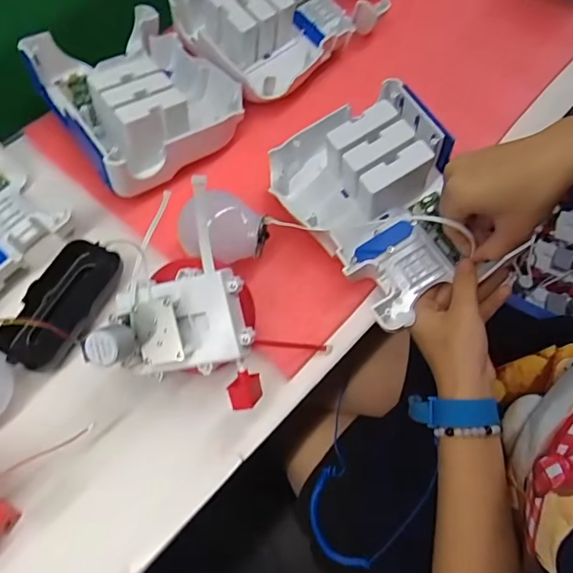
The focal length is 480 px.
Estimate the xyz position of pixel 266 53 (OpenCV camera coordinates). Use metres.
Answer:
(-0.020, -0.237, 0.483)

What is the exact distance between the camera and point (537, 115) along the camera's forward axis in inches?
19.14

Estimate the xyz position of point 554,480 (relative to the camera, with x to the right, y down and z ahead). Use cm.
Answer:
(15.4, 11.2, 27.4)

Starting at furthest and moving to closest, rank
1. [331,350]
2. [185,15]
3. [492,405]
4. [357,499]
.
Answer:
[357,499] > [185,15] > [331,350] > [492,405]

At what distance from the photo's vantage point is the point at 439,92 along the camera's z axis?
1.638 feet

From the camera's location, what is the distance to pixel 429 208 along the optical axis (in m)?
0.407

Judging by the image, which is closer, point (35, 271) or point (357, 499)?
point (35, 271)

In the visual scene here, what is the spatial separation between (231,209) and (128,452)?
199 mm

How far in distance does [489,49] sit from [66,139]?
449 millimetres

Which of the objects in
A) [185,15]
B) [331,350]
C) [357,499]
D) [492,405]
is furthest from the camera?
[357,499]

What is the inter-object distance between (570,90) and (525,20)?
99 millimetres

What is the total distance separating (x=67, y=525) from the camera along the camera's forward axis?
337mm

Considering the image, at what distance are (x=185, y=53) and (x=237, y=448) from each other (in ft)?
1.208

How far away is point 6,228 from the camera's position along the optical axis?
1.367ft

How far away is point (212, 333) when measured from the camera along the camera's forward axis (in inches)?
12.35

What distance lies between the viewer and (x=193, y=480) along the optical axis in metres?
0.346

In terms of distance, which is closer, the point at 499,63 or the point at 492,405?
the point at 492,405

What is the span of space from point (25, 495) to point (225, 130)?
0.339m

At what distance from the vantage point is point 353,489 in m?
0.533

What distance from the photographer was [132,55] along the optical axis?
0.496 metres

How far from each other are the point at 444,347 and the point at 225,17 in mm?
354

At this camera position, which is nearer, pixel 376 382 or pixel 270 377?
pixel 270 377

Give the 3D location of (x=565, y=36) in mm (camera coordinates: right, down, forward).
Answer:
(303, -271, 516)
